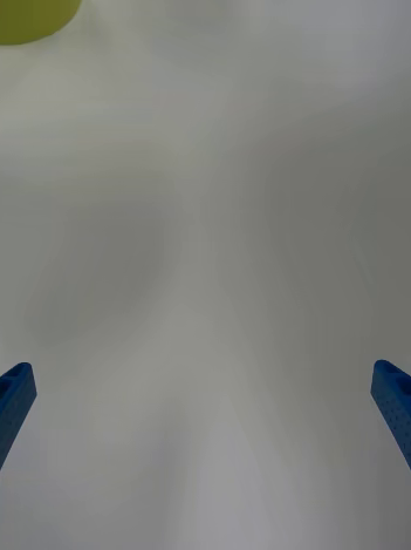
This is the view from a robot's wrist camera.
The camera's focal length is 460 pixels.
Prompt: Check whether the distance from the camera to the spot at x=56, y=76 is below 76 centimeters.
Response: yes

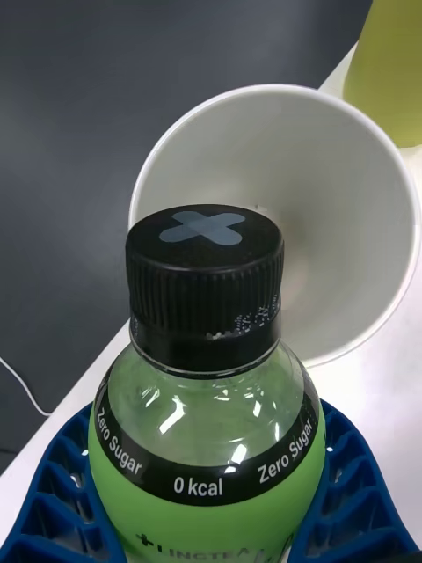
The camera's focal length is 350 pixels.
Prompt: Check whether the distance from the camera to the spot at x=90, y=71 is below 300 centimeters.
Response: yes

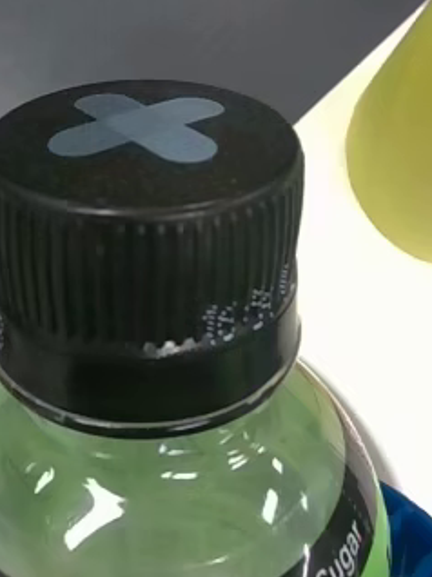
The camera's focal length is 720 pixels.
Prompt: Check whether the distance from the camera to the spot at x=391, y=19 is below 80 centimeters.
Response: no

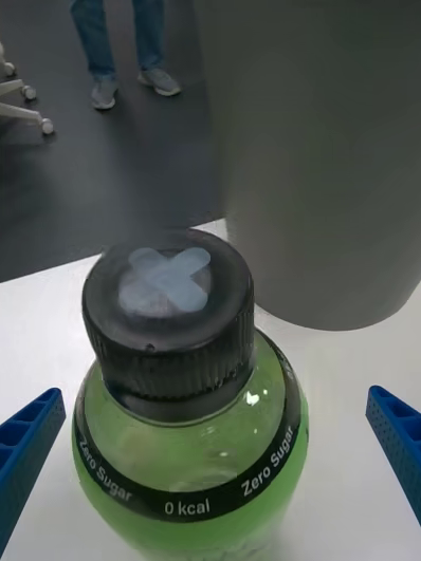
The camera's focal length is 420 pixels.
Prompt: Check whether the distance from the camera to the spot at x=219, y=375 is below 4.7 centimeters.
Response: no

